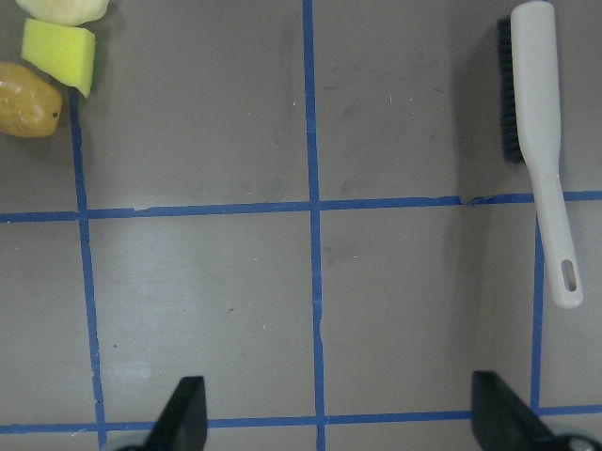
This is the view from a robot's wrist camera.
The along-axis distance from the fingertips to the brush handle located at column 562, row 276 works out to 21.8 cm.
